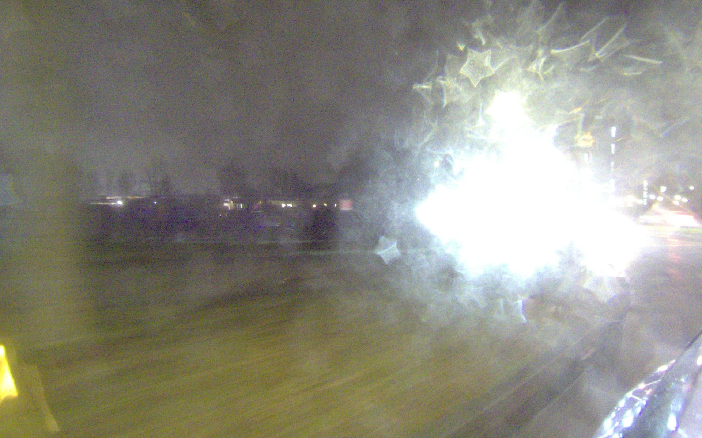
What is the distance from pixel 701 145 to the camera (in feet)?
115

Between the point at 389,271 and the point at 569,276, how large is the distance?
4.06m

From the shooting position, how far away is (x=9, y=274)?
700 centimetres

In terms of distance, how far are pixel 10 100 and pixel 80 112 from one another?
0.48 m

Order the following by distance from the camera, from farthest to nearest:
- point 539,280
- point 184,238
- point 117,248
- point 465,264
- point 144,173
point 144,173
point 184,238
point 117,248
point 465,264
point 539,280

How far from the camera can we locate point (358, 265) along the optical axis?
29.4 feet

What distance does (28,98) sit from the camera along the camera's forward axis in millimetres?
2950

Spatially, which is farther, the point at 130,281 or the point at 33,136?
the point at 130,281

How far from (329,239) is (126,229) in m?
8.99

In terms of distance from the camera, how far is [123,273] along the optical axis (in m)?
7.37

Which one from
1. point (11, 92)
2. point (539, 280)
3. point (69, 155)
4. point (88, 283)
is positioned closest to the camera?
point (11, 92)

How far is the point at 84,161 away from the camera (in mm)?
3226

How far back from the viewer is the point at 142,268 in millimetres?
7890

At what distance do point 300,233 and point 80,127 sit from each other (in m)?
12.9

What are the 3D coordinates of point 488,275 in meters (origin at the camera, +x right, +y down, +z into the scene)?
(3.26, 1.34, 8.34)

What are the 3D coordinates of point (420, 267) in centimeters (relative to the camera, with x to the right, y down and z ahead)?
(185, 127, 906)

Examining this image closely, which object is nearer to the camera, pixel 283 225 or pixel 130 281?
pixel 130 281

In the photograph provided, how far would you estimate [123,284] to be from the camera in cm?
651

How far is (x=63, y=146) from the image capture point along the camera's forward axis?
3.11 metres

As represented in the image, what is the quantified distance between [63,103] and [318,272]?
223 inches

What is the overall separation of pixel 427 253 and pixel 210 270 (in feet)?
22.8

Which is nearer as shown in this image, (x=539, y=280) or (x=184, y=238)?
(x=539, y=280)

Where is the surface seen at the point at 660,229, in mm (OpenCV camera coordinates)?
(20935, 922, 24224)
